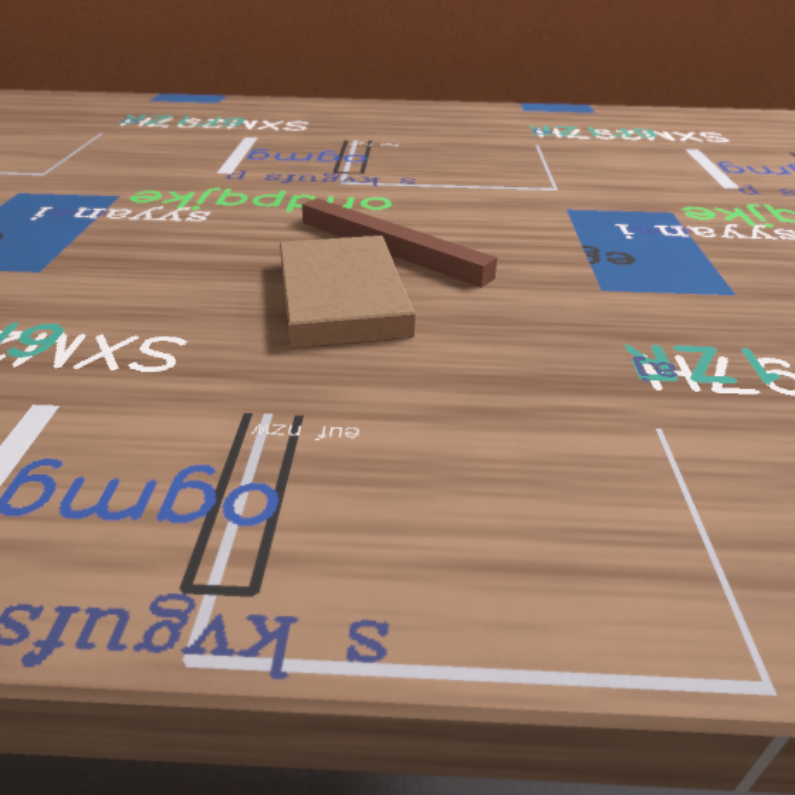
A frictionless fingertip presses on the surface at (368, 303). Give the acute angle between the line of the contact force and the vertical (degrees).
roughly 0°

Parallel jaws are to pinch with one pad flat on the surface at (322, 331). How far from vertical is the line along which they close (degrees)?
roughly 90°

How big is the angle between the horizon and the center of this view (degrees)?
roughly 37°

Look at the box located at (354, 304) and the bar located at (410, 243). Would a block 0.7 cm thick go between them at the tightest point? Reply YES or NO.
NO

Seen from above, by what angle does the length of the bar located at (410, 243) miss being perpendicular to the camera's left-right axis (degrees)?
roughly 52°

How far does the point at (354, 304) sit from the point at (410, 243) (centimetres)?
roughly 6.5 cm

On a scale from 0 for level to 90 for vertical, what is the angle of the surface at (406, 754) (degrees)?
roughly 90°

